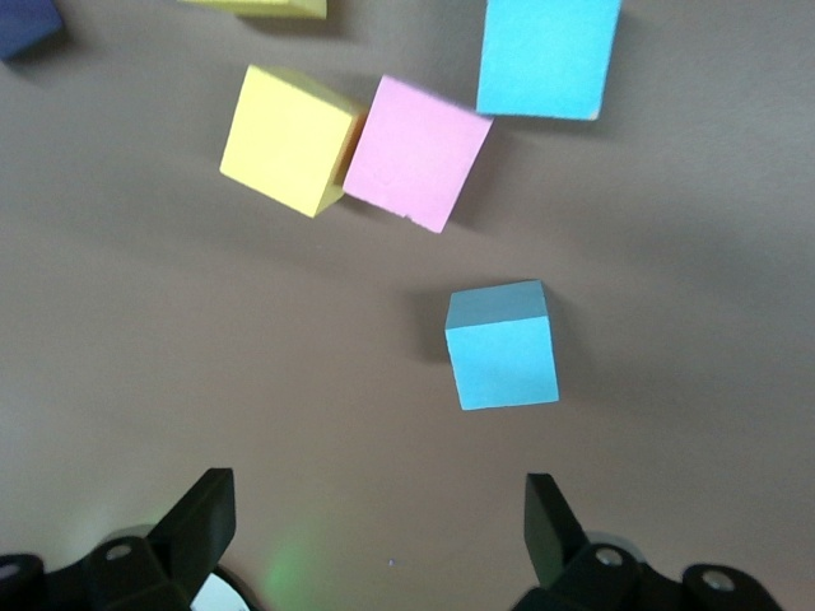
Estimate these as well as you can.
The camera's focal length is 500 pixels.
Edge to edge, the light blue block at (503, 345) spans 6.2 centimetres.
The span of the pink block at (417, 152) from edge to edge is 5.9 centimetres.
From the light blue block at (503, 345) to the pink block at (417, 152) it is 12.2 centimetres.
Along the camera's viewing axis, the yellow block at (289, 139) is 26.2 centimetres out.
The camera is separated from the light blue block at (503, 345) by 29.6 centimetres.
